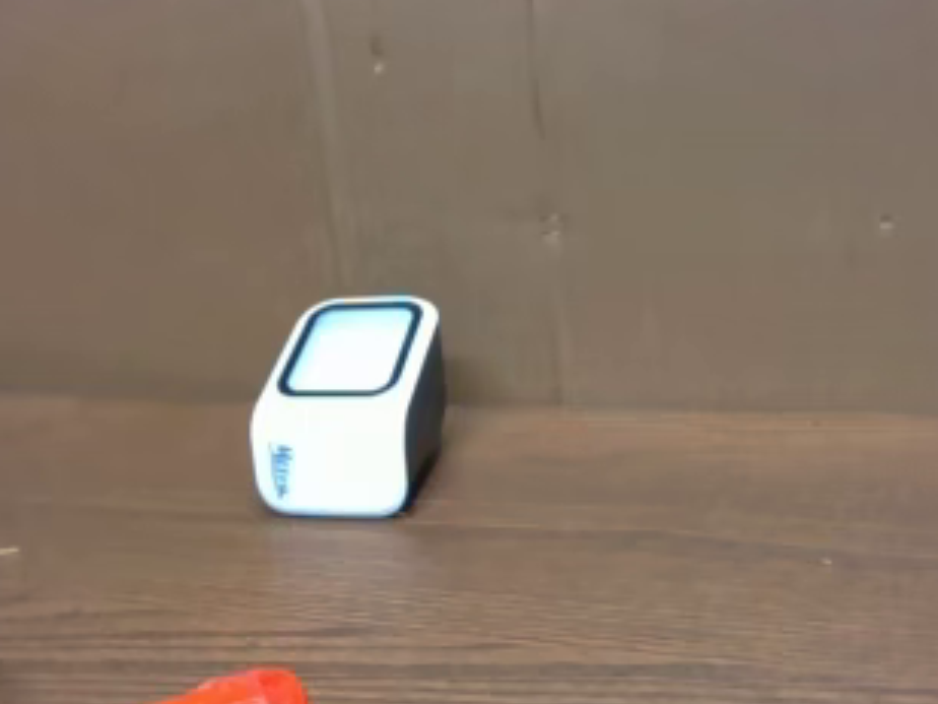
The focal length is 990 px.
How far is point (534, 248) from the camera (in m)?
0.624
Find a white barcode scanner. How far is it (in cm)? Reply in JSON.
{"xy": [351, 397], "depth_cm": 53.8}
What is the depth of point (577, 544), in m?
0.497
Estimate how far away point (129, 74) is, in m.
0.666
